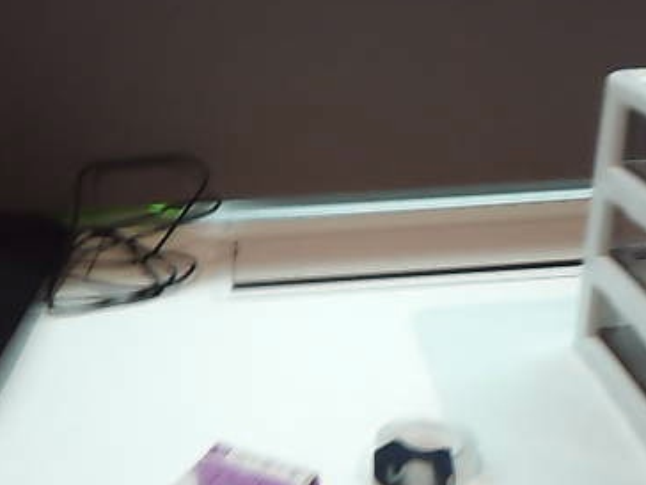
the point at (504, 331) z distance from camera (millimeters) ... 497
depth of the point at (118, 100) (millimeters) ... 646
distance camera to the point at (183, 61) (millimeters) ... 636
the point at (639, 469)-the point at (627, 9) closer to camera ... point at (639, 469)
nearer of the point at (565, 68) and the point at (126, 363) ... point at (126, 363)
